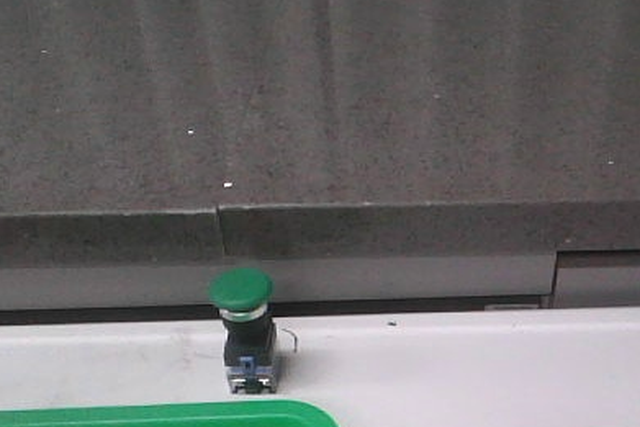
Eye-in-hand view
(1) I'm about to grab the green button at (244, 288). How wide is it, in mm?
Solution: 36
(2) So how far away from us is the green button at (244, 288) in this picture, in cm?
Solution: 48.2
